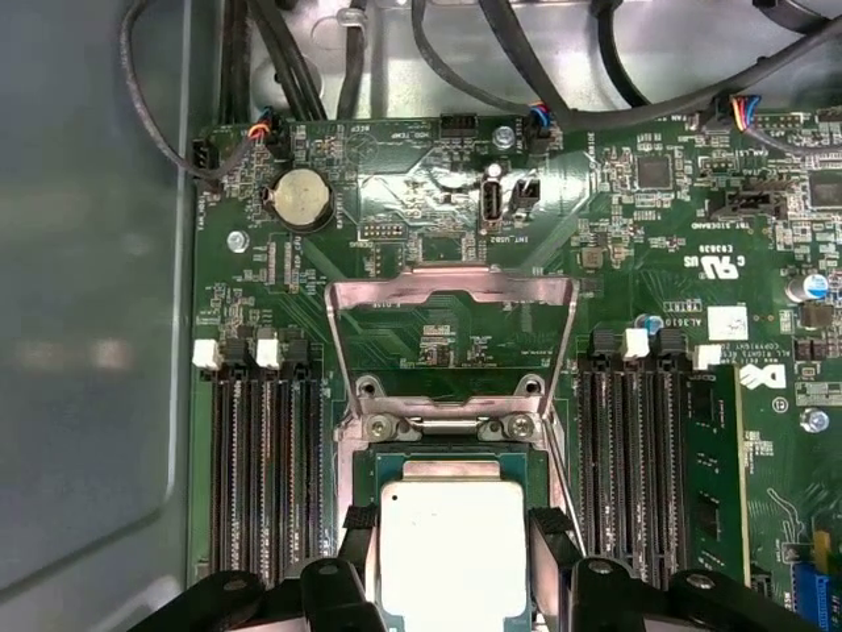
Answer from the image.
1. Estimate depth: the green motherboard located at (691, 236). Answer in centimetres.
The green motherboard located at (691, 236) sits about 17.8 centimetres away.
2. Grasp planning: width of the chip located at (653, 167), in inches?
Somewhere near 0.5 inches.
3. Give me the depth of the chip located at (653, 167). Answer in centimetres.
Depth: 18.0 centimetres.
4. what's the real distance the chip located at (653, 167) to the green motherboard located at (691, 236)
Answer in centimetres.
My estimate is 2.7 centimetres.
